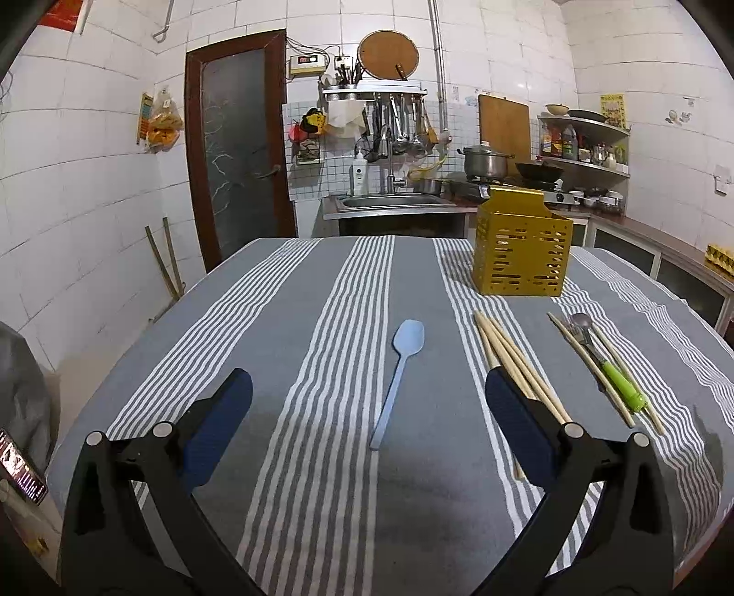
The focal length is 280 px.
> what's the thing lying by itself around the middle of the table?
a light blue spoon
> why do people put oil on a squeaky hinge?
oil cuts down the friction between the moving parts, so the hinge turns quietly.
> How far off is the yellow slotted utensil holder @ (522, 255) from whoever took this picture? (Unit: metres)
0.380 m
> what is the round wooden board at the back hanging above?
it's above the rack of hanging utensils.
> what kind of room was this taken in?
a kitchen
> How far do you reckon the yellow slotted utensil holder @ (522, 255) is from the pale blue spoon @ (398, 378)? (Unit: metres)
0.274 m
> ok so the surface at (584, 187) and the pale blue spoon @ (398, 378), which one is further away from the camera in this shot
the surface at (584, 187)
